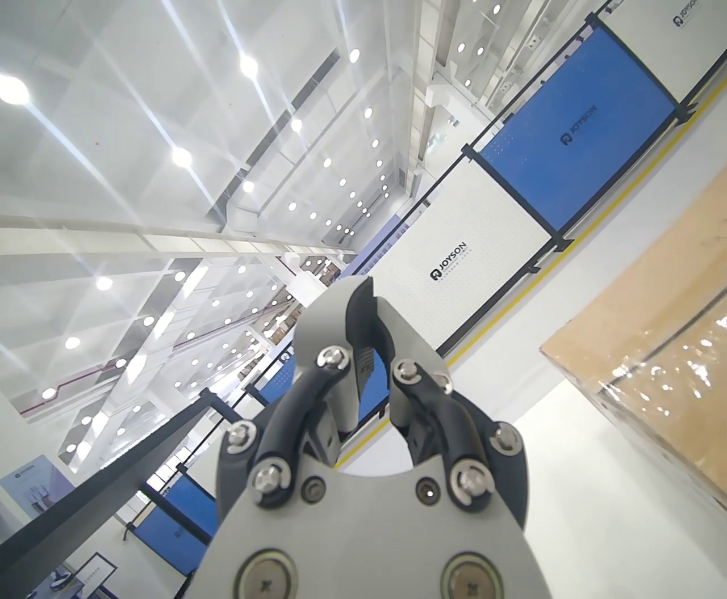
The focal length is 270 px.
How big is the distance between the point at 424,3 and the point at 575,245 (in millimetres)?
11256

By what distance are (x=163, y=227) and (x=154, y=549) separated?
894.8 centimetres

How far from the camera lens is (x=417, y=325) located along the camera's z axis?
7.885 ft

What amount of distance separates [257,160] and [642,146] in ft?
34.91

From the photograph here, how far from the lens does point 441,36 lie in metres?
9.39

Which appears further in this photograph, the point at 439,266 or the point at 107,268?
the point at 107,268

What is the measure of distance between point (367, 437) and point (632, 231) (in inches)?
100.39

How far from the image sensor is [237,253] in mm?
10294

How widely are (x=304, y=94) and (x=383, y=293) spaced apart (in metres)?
9.98

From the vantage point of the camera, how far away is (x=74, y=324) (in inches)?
308.05

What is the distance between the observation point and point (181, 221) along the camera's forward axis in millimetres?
9104

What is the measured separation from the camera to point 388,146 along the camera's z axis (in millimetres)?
13358

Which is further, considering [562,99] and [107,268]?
[107,268]

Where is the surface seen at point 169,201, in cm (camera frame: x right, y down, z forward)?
(-636.2, -310.5, 823.6)

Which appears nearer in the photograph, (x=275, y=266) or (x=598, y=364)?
(x=598, y=364)

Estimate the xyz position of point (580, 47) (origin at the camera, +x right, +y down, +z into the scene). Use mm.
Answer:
(1626, -1979, 1887)

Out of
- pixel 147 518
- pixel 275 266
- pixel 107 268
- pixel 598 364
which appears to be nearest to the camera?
pixel 598 364

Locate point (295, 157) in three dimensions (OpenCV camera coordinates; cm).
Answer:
(-306.7, -575.0, 1078.0)

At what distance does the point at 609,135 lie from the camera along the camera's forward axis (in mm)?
1988

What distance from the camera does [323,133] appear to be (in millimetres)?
10797

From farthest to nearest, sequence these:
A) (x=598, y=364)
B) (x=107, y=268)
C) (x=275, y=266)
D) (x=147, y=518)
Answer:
(x=275, y=266) → (x=107, y=268) → (x=147, y=518) → (x=598, y=364)

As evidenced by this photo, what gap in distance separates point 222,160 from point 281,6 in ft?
14.79

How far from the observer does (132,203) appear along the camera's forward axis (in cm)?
736.5
